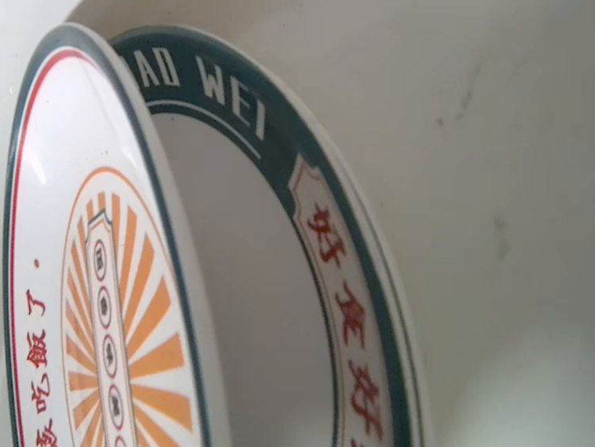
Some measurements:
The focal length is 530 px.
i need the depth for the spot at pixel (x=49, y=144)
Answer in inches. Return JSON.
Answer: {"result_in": 7.0}
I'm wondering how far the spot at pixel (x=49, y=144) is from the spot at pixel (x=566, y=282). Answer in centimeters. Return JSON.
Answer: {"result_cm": 15.8}
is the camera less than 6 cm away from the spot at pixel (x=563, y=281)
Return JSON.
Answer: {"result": false}
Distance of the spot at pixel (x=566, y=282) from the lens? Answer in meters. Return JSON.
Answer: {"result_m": 0.104}
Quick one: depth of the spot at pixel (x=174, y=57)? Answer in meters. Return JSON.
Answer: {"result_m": 0.131}
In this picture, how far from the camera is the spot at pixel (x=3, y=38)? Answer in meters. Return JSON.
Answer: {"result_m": 0.158}
